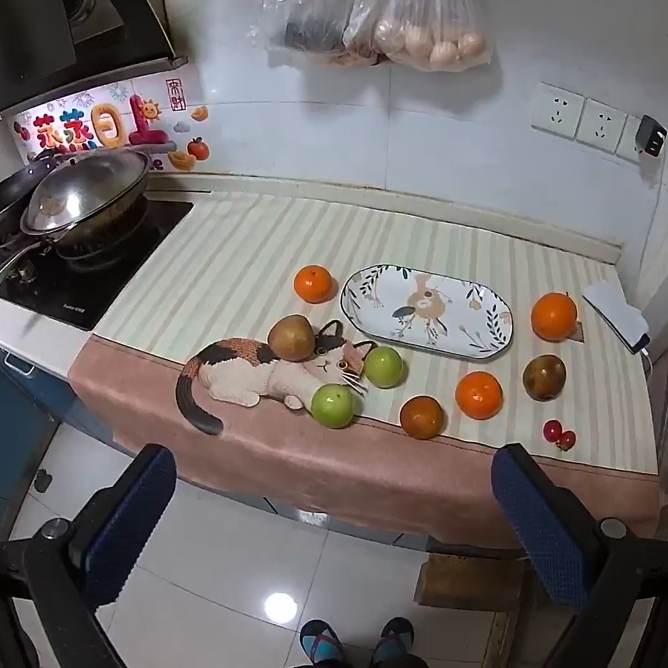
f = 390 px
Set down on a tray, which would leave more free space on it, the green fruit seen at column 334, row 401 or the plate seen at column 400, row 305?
the green fruit
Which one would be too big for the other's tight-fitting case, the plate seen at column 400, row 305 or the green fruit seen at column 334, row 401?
the plate
